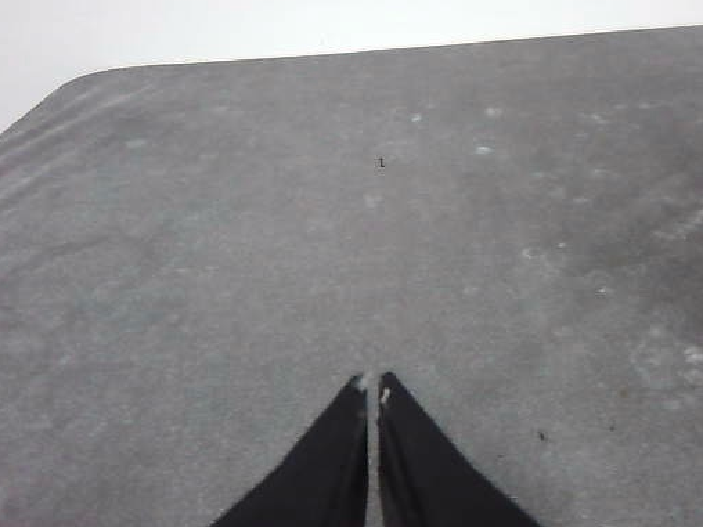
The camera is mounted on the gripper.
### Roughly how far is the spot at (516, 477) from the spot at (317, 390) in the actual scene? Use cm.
approx. 9.2 centimetres

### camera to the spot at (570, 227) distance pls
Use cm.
approx. 36.6 centimetres

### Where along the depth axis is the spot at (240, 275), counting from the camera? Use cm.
approx. 35.9 centimetres

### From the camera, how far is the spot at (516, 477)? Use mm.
approx. 237 millimetres

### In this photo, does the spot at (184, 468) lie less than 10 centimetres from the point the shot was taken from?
no

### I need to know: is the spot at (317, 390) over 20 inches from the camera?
no

